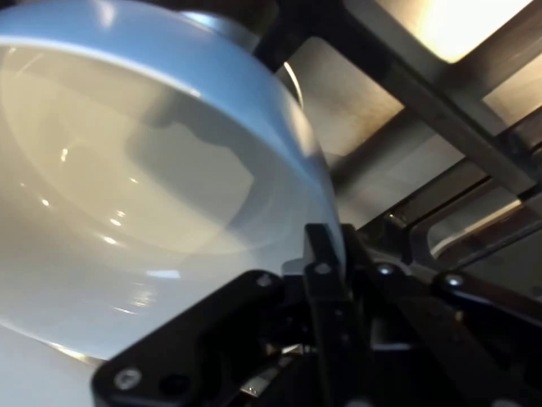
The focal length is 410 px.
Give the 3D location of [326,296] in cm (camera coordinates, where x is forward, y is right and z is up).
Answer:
(10.7, 1.4, -2.4)

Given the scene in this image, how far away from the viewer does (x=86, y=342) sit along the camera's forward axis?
8.63 inches

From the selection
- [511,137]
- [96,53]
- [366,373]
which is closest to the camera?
[366,373]

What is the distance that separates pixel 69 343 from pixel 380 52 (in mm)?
206

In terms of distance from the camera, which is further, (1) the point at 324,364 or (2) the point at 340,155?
(2) the point at 340,155

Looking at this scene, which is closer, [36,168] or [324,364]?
[324,364]

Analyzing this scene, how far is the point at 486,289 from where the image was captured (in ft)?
0.39

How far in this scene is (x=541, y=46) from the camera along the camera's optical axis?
22.7 cm

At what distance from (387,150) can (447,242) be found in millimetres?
90

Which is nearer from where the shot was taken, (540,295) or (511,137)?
(511,137)

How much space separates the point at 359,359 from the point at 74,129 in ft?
0.59

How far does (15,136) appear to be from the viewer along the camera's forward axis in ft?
0.64

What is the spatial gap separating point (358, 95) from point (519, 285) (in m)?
0.19

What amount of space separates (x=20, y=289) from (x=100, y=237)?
0.162 feet

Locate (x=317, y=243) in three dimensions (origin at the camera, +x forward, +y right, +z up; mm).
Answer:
(150, 16, -14)

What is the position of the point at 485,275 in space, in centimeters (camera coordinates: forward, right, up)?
(30.7, 15.4, -5.2)

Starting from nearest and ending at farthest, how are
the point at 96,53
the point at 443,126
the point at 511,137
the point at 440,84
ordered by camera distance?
the point at 96,53
the point at 443,126
the point at 511,137
the point at 440,84

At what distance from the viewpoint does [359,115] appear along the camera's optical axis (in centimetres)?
27.1

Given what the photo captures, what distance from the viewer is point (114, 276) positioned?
24.0cm

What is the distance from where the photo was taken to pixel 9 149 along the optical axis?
0.20 meters

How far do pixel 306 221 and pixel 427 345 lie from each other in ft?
0.38

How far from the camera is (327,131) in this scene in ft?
0.93

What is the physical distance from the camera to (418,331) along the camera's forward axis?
0.09 m
